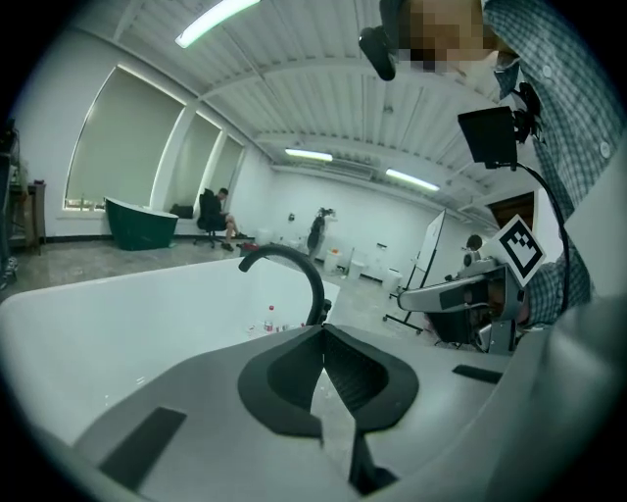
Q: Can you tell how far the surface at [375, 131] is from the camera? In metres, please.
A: 2.12m
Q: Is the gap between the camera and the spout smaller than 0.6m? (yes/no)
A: Yes
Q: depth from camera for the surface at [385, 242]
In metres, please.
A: 4.00m
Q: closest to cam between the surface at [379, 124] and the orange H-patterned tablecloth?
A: No orange H-patterned tablecloth in view, so I can't say.
